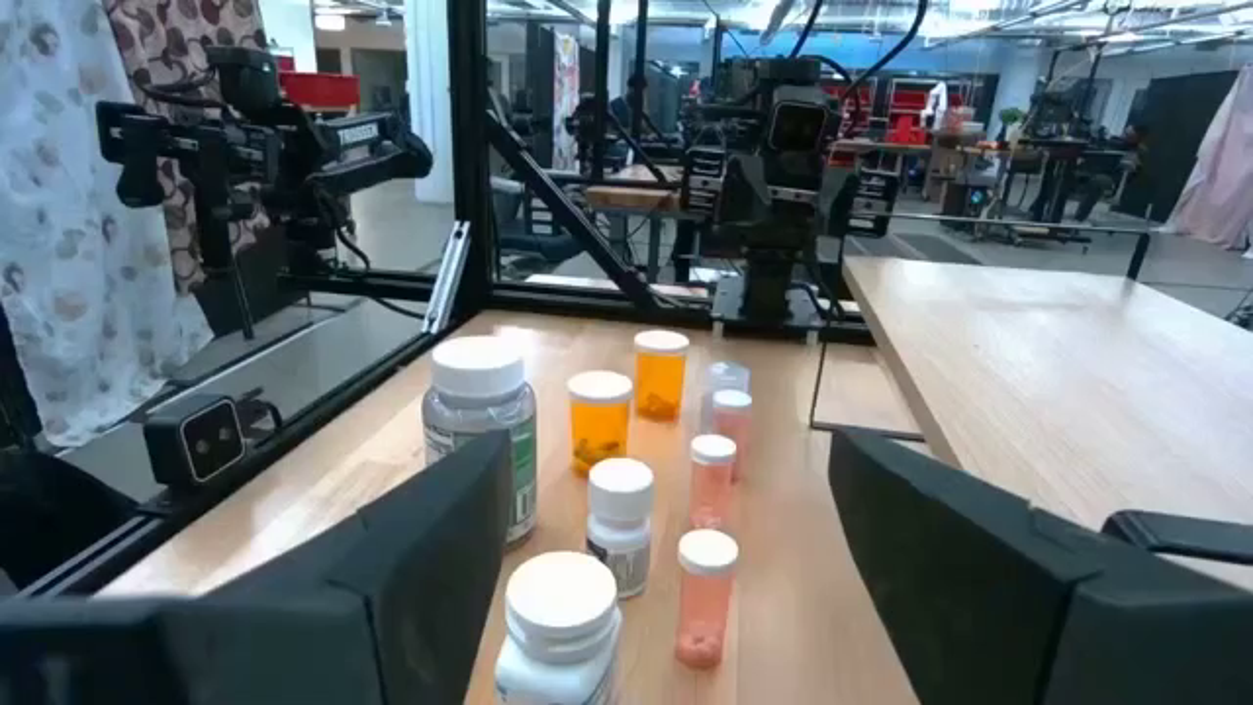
Q: Does the small pinkish bottle @ (733, 402) fail to be farther from the camera than the white bottle @ (562, 617)?
Options: yes | no
A: no
Q: Considering only the small pink-bodied bottle @ (707, 547) and the small pinkish bottle @ (733, 402), is the small pinkish bottle @ (733, 402) in the foreground or the background?
Options: the foreground | the background
A: the background
